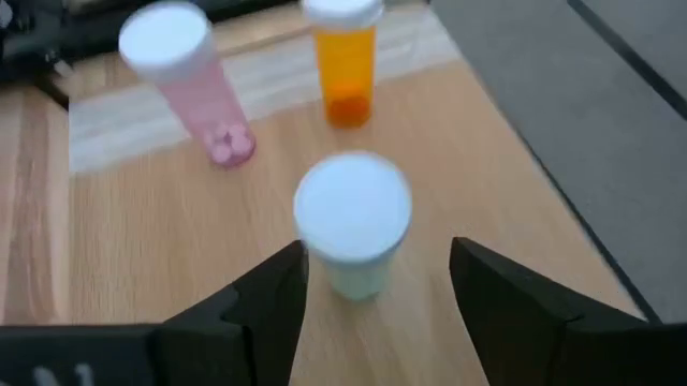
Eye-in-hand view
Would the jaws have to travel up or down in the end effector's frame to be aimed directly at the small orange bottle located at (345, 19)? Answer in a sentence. In gripper coordinates, the vertical direction toward the small orange bottle located at (345, 19) is up.
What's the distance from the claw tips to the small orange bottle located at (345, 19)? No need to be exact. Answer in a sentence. The gap between the jaw tips and the small orange bottle located at (345, 19) is about 73 millimeters.
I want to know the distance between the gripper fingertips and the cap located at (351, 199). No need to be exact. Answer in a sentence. The gap between the jaw tips and the cap located at (351, 199) is about 41 millimeters.
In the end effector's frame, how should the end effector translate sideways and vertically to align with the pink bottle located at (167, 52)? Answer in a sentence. In the gripper frame, pointing the fingers straight at the pink bottle located at (167, 52) calls for a shift of 62 millimeters to the left and 59 millimeters up.
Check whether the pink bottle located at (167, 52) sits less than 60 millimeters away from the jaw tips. Nope.
